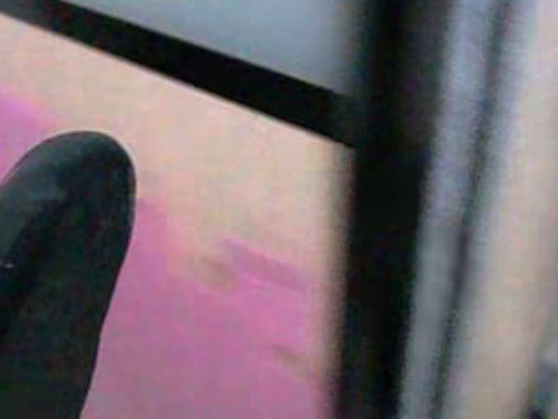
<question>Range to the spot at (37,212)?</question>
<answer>7.3 cm.</answer>
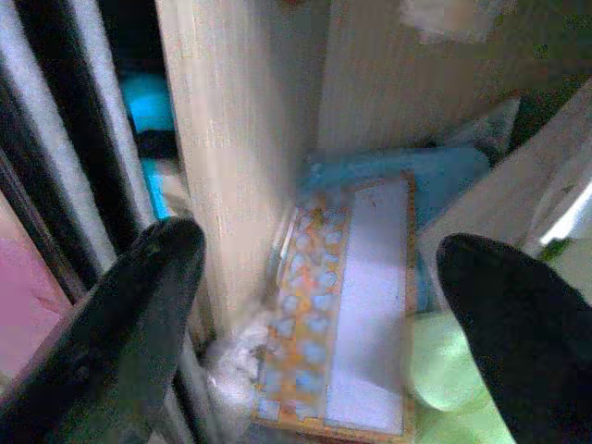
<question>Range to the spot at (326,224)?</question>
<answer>56.0 cm.</answer>
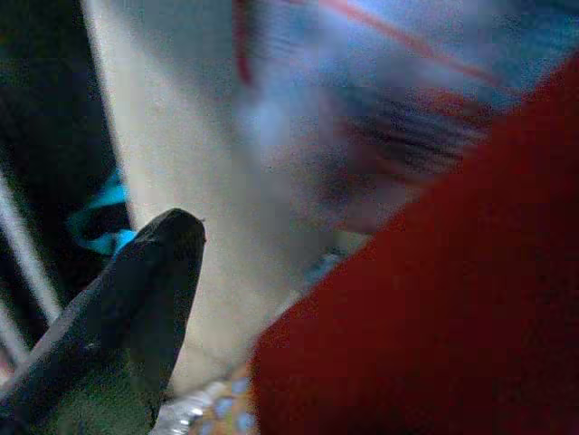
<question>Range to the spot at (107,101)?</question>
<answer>33.3 cm.</answer>
